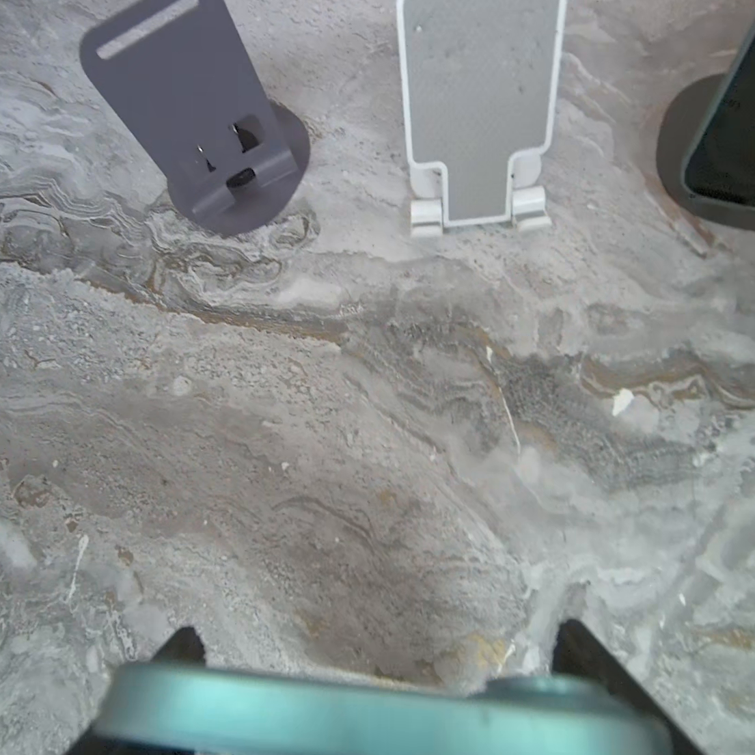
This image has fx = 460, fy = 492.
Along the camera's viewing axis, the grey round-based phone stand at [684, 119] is 9.2 inches out.
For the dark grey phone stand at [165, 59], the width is 2.2 inches.
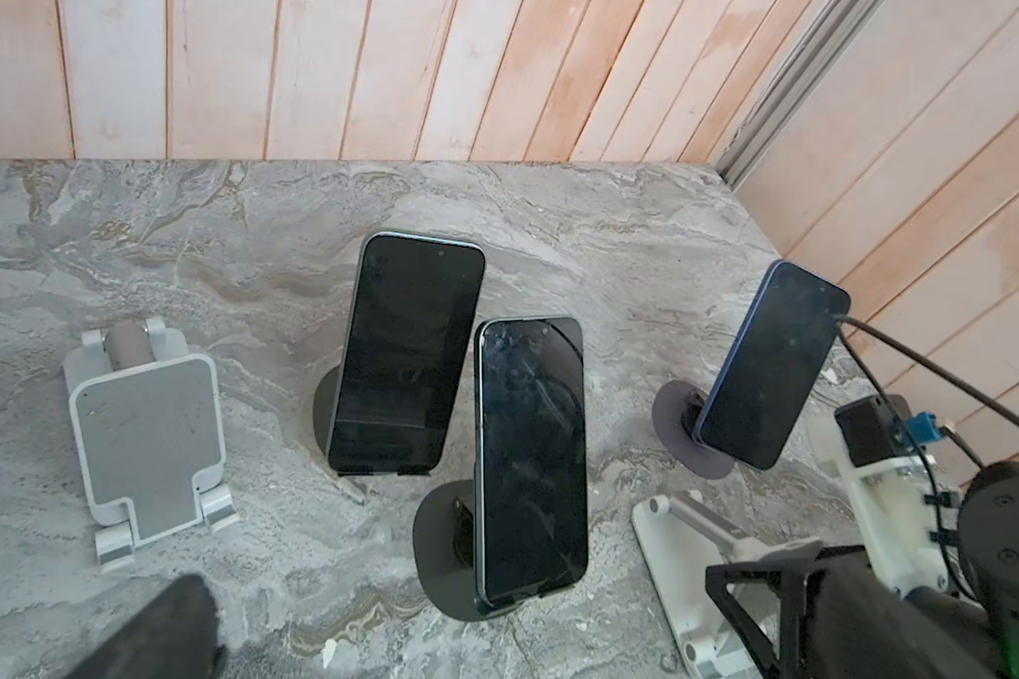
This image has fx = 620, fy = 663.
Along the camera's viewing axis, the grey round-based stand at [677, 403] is 21.6 inches out.
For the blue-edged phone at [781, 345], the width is 2.8 inches.
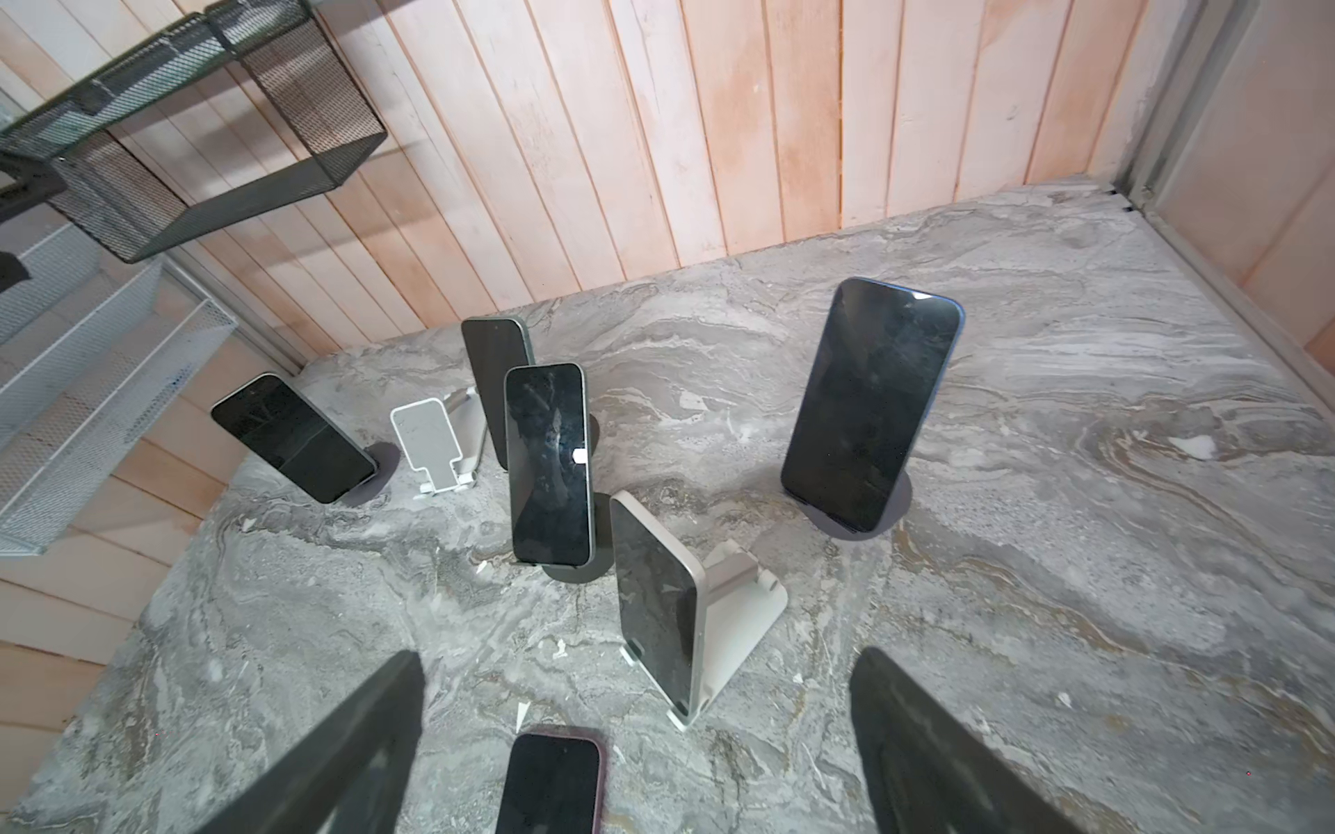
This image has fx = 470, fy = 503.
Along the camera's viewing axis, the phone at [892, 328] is 10.8 inches out.
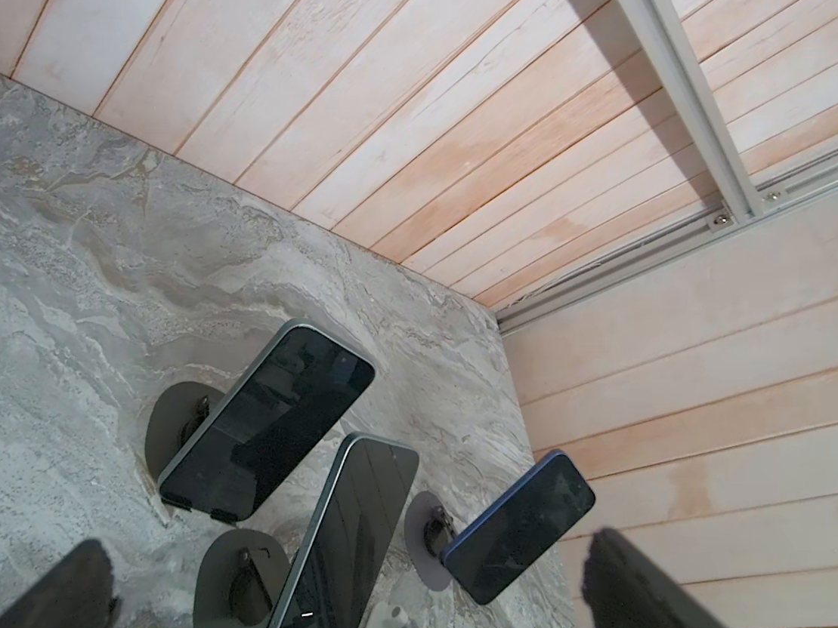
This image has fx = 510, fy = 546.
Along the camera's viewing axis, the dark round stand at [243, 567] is 14.3 inches out.
